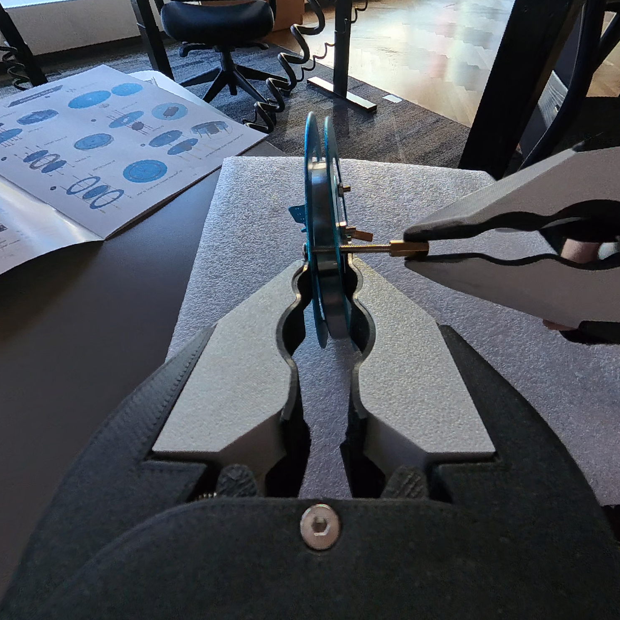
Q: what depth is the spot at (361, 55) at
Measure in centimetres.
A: It's roughly 249.1 centimetres from the lens.
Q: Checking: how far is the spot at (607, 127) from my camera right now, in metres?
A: About 0.842 metres from the camera.
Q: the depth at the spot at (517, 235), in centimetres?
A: About 26.5 centimetres from the camera.
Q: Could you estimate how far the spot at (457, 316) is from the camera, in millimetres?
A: Maybe 218 millimetres.
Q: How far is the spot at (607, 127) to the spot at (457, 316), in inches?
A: Around 42.4 inches, point to point.
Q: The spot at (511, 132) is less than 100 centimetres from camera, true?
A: Yes.
